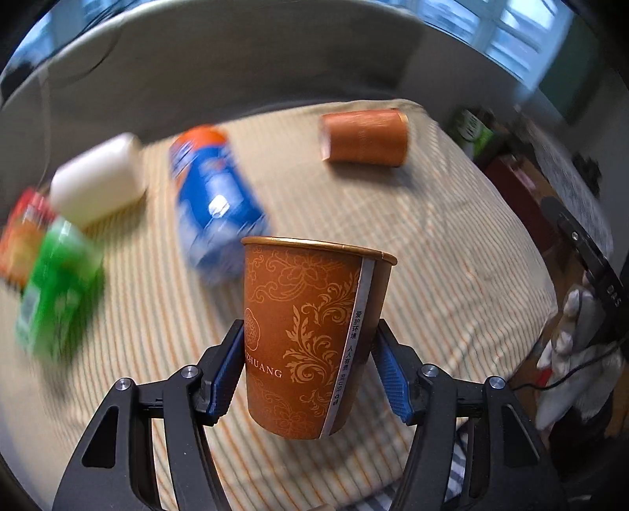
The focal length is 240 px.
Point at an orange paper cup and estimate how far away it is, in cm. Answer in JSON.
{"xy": [311, 334], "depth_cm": 7.9}
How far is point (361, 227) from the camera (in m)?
0.217
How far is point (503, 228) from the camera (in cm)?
24.5
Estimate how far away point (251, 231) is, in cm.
14.0
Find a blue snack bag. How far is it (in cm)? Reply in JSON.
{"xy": [216, 201], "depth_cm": 13.7}
